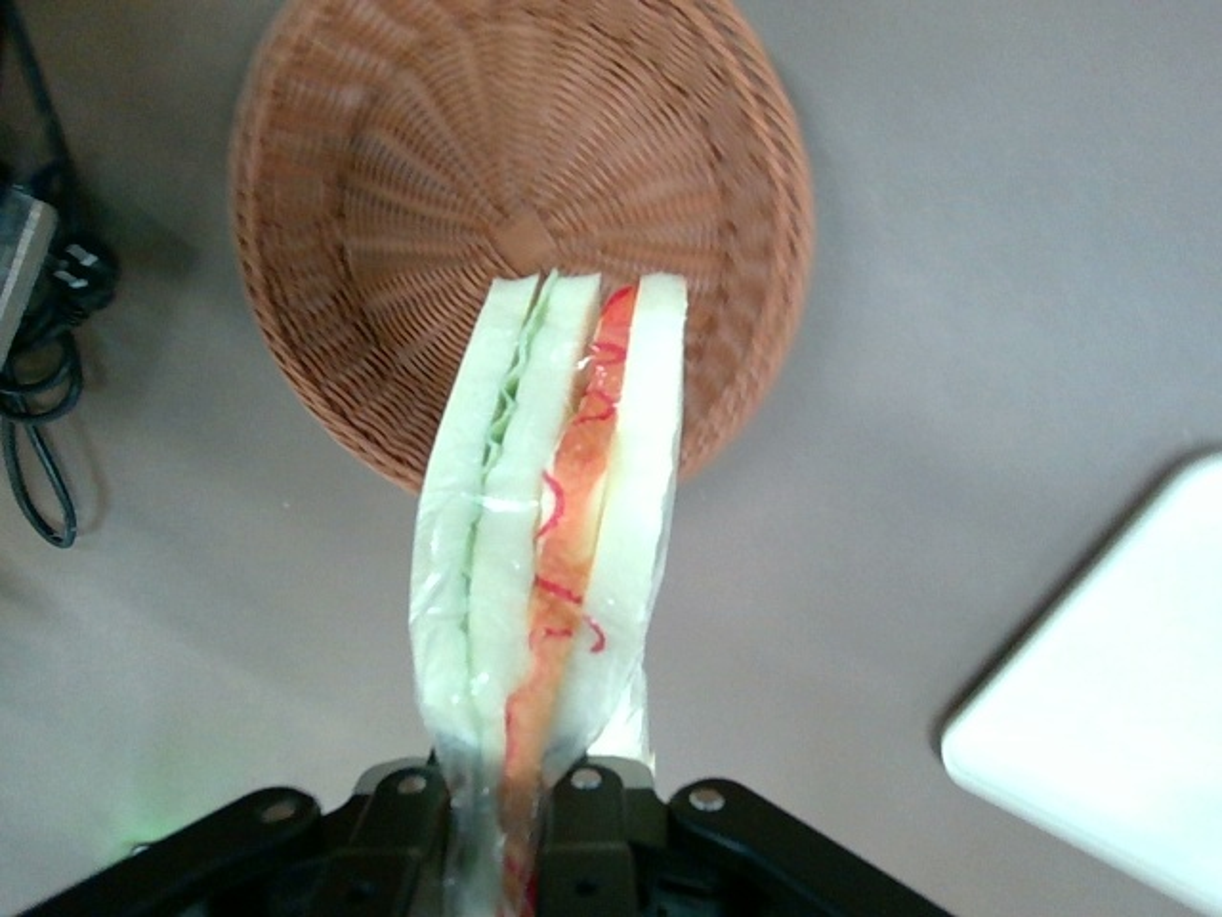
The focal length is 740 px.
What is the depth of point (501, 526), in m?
0.147
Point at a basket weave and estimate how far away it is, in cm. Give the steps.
Pixel: (434, 148)
Endpoints: (239, 244), (812, 244)
Size in pixels = 812 - 239 = 573 px
Real size ≈ 29.2 cm
Distance from the camera = focal length · real size / size in pixels = 740 · 29.2 / 573 = 37.7 cm
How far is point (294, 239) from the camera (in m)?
0.400
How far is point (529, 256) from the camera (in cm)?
40.7
